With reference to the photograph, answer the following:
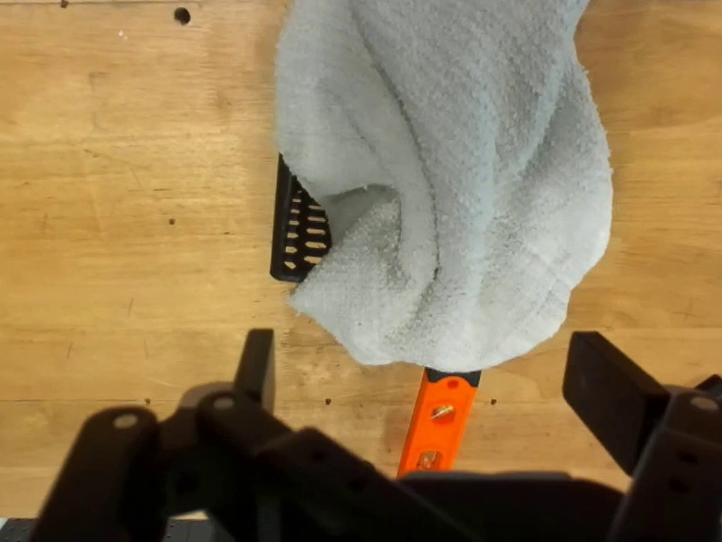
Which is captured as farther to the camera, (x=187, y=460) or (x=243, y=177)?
(x=243, y=177)

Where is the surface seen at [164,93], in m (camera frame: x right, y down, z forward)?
(-0.125, -0.113, 0.343)

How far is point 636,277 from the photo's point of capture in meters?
0.425

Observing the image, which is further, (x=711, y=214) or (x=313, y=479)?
(x=711, y=214)

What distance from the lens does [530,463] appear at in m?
0.513

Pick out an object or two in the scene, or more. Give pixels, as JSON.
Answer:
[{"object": "box", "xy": [285, 226]}, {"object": "cloth", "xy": [451, 189]}]

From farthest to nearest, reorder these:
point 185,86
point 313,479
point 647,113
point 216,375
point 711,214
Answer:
point 216,375 > point 711,214 > point 647,113 > point 185,86 > point 313,479

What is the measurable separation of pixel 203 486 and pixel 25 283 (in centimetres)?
36.8

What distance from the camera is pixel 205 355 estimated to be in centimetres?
44.2

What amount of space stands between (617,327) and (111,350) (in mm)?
402

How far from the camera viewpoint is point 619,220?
0.402 metres

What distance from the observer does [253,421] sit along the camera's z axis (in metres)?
0.108

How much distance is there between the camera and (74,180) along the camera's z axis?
366mm

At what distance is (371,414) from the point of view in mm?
478

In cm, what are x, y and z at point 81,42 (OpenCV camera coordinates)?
(-17.1, -14.0, 32.6)

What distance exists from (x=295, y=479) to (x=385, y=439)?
0.426 metres

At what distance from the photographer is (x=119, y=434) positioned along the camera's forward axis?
0.099 m

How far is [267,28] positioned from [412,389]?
0.979ft
